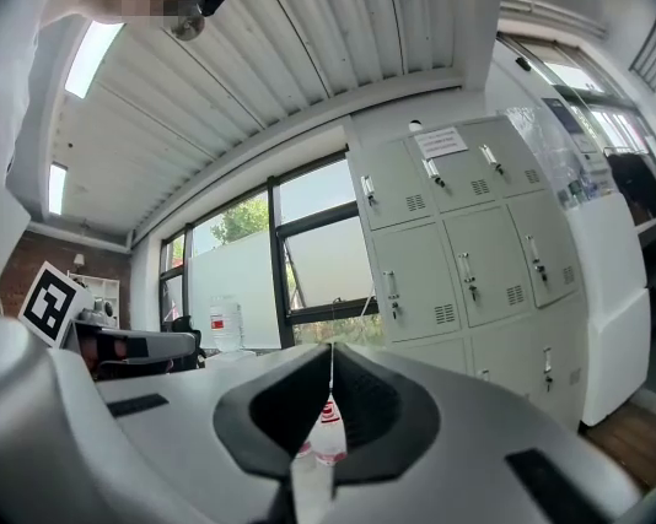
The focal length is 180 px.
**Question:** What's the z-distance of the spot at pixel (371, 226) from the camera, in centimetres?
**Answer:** 74.9 cm

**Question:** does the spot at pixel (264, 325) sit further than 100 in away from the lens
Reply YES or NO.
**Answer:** NO

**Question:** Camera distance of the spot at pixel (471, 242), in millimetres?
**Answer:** 594 mm

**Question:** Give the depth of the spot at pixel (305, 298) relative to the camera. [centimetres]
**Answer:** 176.2 cm

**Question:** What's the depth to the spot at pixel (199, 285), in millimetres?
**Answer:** 2269 mm

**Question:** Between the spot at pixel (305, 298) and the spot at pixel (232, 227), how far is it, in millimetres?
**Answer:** 1309 mm

